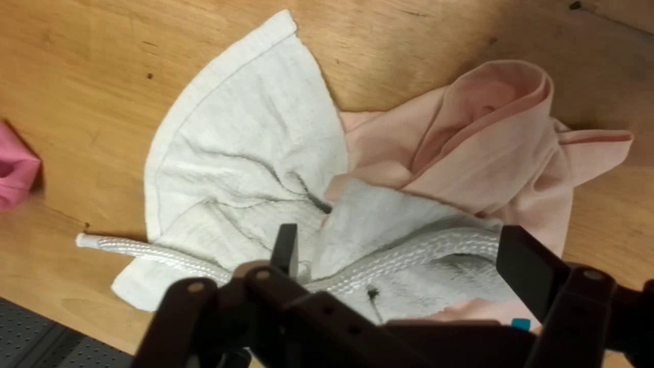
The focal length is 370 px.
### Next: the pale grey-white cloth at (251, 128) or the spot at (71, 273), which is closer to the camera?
the pale grey-white cloth at (251, 128)

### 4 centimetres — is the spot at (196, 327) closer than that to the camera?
nope

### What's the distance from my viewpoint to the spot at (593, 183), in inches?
~10 inches

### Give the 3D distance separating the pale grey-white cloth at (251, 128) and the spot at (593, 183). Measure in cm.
~25 centimetres

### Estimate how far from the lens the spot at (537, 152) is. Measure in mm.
~206 millimetres

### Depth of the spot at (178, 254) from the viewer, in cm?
~33 centimetres

